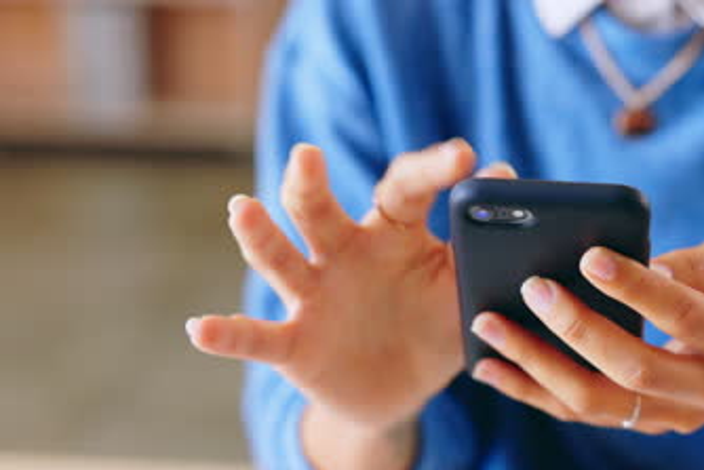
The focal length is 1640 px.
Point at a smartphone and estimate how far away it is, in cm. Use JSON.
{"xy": [540, 247], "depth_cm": 58.3}
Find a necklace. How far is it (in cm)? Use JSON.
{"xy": [652, 89], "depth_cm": 77.9}
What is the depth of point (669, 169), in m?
0.78
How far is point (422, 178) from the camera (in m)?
0.61
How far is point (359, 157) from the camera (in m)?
0.77
